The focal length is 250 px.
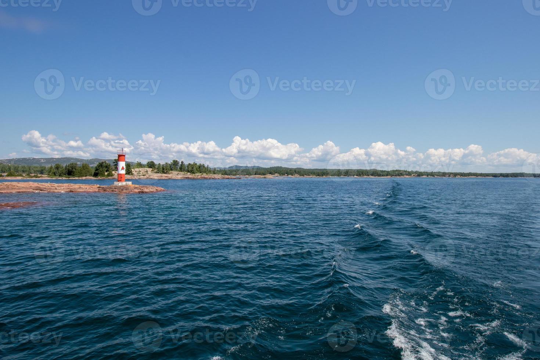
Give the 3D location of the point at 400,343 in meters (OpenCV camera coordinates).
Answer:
(5.66, 7.09, 11.00)

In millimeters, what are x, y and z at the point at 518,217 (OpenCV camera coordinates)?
(40479, 6142, 41438)

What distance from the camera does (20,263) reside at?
19828 mm

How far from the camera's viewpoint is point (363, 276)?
18.2m

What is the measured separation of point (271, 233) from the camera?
30891 millimetres

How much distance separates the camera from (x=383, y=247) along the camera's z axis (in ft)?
82.1

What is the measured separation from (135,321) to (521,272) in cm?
2600

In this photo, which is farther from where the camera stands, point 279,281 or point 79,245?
point 79,245

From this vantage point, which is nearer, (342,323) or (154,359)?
(154,359)

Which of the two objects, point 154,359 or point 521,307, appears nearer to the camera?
point 154,359

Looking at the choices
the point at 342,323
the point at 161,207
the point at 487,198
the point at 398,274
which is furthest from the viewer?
the point at 487,198

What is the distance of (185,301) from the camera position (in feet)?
47.4

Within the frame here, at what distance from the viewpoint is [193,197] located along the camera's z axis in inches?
2891

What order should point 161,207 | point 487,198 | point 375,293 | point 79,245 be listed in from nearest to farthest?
point 375,293, point 79,245, point 161,207, point 487,198

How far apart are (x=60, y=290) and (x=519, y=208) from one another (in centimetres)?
7359

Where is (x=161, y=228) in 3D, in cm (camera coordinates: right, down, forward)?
(-1387, 624, 3256)

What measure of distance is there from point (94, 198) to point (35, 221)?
96.6ft

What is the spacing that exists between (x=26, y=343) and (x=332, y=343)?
13.2 metres

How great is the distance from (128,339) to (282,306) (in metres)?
7.44

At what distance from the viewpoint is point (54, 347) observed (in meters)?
10.7

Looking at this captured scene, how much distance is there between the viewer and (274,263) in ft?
67.1

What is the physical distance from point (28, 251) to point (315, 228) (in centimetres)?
2985

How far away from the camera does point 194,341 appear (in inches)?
437
